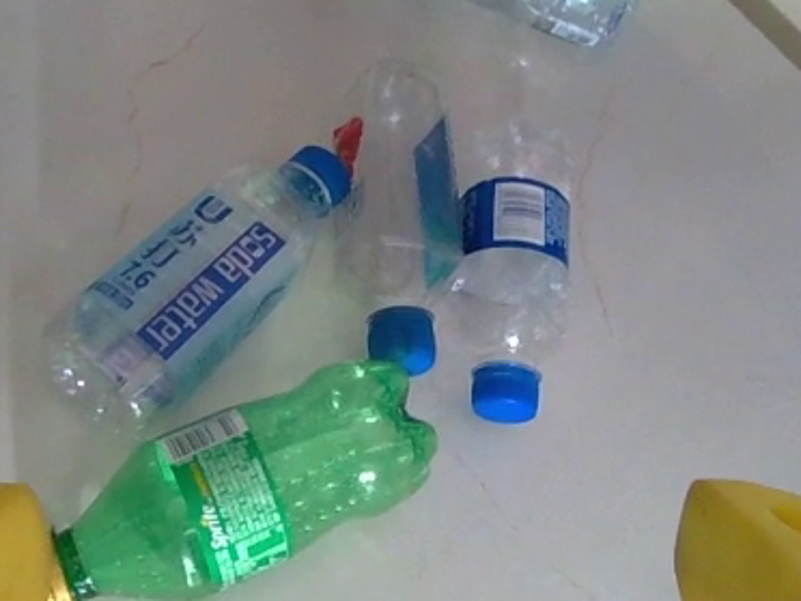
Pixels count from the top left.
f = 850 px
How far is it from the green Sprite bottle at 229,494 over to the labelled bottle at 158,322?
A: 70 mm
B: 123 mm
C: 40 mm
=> A
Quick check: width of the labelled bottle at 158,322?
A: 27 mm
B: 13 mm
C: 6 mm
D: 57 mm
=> D
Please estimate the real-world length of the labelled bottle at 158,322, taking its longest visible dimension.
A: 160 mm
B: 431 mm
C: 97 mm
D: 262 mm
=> A
